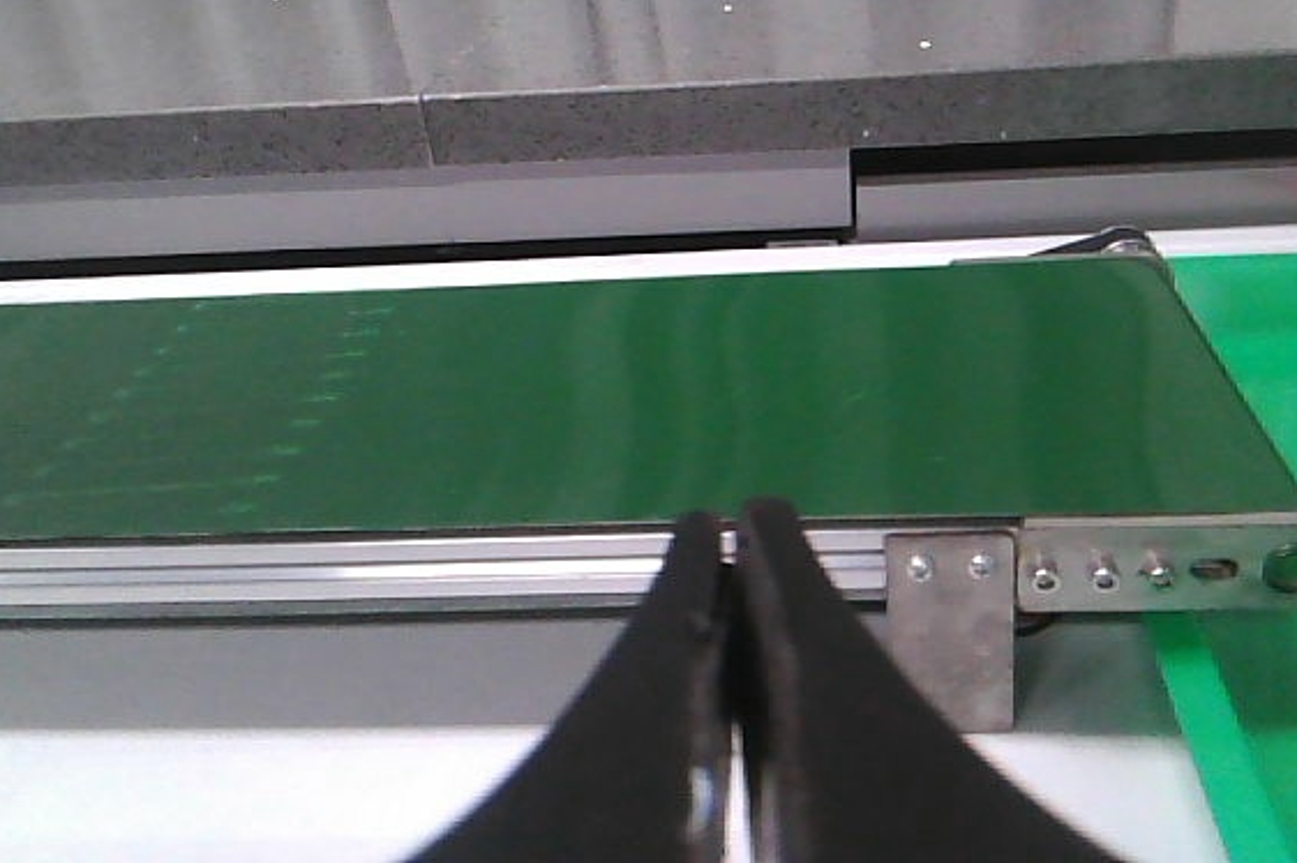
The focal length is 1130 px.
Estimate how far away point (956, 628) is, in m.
0.31
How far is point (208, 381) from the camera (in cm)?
39.1
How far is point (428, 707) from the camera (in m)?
0.35
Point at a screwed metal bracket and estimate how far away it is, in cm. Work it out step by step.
Pixel: (949, 580)
Edges: (889, 632), (1014, 632)
Span in the image = 1014 - 889 = 125 px
True span: about 3.3 cm
Depth = focal length * true span / span in the image = 1130 * 3.3 / 125 = 29.8 cm
